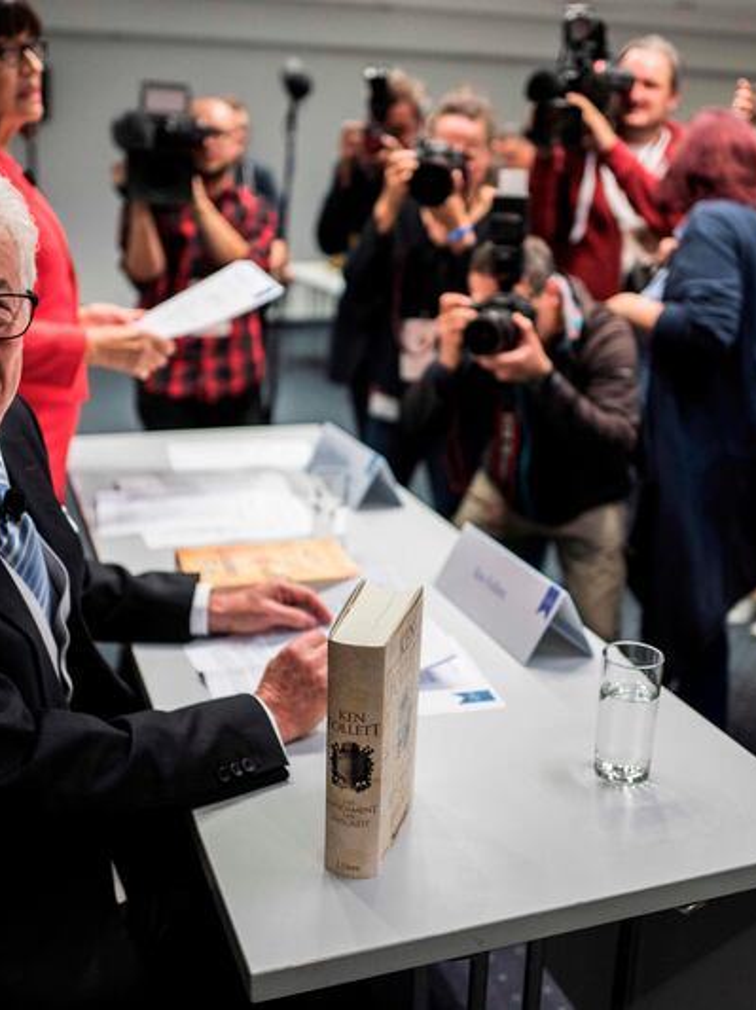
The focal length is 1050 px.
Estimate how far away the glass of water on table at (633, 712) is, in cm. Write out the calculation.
Edges: (636, 641), (620, 785)
Real size ≈ 16.3 cm
Apparent size = sqrt((636 - 620)^2 + (785 - 641)^2) = 145 px
Distance = focal length * real size / apparent size = 1050 * 16.3 / 145 = 118.0 cm
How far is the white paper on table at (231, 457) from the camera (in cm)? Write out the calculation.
Edges: (167, 455), (311, 454)
Real size ≈ 32.8 cm
Apparent size = sqrt((311 - 167)^2 + (455 - 454)^2) = 144 px
Distance = focal length * real size / apparent size = 1050 * 32.8 / 144 = 239.2 cm
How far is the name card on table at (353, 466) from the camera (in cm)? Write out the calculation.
Edges: (313, 444), (402, 504)
Real size ≈ 21.0 cm
Apparent size = sqrt((402 - 313)^2 + (504 - 444)^2) = 107 px
Distance = focal length * real size / apparent size = 1050 * 21.0 / 107 = 206.1 cm
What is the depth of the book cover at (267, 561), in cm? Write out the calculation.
Edges: (183, 572), (351, 558)
Real size ≈ 27.3 cm
Apparent size = sqrt((351 - 183)^2 + (572 - 558)^2) = 169 px
Distance = focal length * real size / apparent size = 1050 * 27.3 / 169 = 169.6 cm
